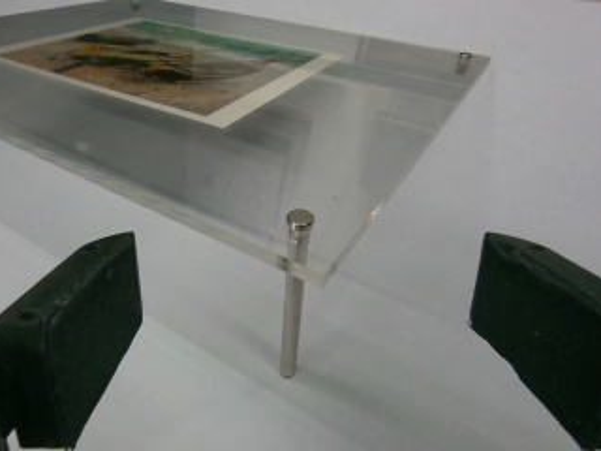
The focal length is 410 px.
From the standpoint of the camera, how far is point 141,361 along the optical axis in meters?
0.155

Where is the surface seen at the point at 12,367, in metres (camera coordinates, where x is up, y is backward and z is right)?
(-0.022, -0.058, -0.044)

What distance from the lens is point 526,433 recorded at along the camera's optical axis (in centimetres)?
13.6

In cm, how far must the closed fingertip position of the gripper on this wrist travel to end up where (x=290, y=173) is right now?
3.6

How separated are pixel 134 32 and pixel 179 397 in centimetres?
24.5

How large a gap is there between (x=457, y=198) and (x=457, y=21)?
0.194 meters

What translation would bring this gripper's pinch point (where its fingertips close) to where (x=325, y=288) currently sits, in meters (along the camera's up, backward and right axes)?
(-0.020, -0.061, 0.010)

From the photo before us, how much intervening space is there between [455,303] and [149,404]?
0.405 feet

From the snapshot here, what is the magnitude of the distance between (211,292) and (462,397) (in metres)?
0.104

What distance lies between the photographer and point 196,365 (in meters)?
0.154

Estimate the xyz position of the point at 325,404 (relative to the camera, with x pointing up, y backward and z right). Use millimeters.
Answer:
(-63, -143, 9)

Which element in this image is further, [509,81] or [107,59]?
[509,81]

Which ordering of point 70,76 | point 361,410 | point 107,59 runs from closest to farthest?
point 361,410
point 70,76
point 107,59

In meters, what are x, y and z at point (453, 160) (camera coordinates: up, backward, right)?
(0.034, -0.222, 0.081)

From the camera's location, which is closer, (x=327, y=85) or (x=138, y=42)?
(x=327, y=85)

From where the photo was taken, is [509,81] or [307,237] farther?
[509,81]

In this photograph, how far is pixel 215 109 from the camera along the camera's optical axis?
0.177 meters

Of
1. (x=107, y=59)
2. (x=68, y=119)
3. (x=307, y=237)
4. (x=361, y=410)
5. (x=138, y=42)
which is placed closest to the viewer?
(x=307, y=237)

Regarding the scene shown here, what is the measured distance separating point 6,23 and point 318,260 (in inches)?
12.38

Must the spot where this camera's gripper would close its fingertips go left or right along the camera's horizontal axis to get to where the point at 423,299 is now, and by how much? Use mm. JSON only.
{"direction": "right", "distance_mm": 49}

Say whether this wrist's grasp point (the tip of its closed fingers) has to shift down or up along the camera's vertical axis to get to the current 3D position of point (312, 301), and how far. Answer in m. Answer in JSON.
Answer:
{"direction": "down", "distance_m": 0.025}

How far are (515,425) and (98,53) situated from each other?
269 millimetres

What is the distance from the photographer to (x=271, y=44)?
0.269m

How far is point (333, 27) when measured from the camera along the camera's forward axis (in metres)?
0.330

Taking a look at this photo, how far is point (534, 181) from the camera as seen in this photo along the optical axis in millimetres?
209

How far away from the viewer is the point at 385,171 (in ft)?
0.483

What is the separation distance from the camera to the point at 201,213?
0.386ft
